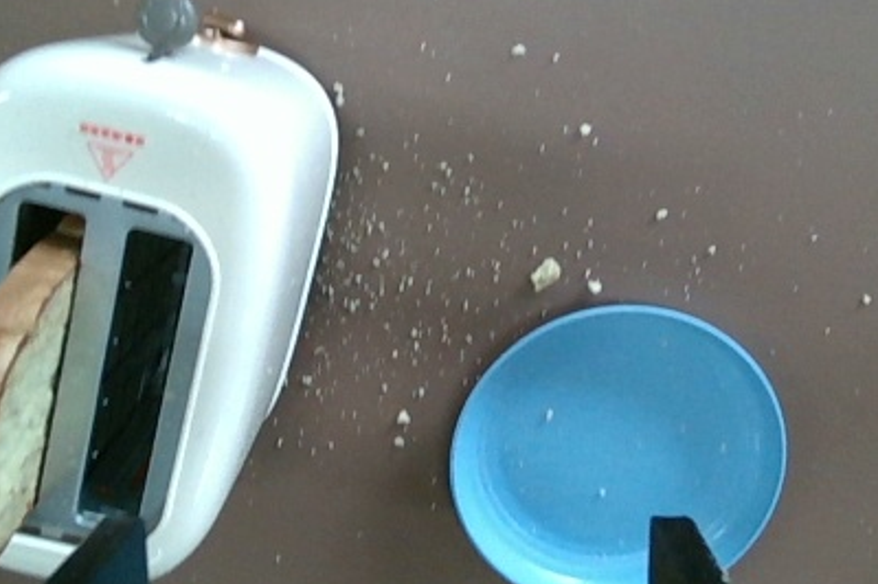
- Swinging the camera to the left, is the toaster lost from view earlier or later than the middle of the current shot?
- later
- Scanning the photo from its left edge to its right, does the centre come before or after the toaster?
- after
